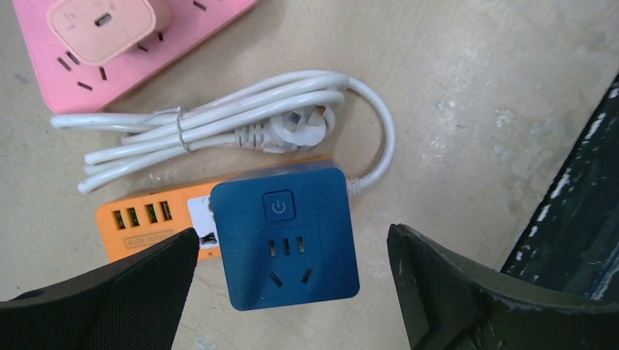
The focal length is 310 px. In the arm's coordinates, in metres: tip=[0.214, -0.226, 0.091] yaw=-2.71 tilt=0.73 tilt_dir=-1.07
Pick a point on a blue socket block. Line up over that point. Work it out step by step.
Blue socket block: pixel (280, 205)
Spot straight below the gripper: (297, 229)
Error right in the image: about -0.006 m
Error up in the image: about 0.013 m
Image right, in the arm's axes = (cos(yaw), sin(yaw)) = (cos(-2.71), sin(-2.71)) = (-0.908, -0.418)
Image up, in the arm's axes = (-sin(yaw), cos(yaw)) = (0.418, -0.908)
Move = error right * image right + error up * image up = -0.006 * (-0.908, -0.418) + 0.013 * (0.418, -0.908) = (0.011, -0.009) m
Target = tip + move = (0.214, -0.226) + (0.011, -0.009) = (0.225, -0.235) m
Length of the move = sqrt(0.011^2 + (-0.009)^2) = 0.014 m
Lined up to begin with (within 0.02 m)? 0.014 < 0.02, so yes
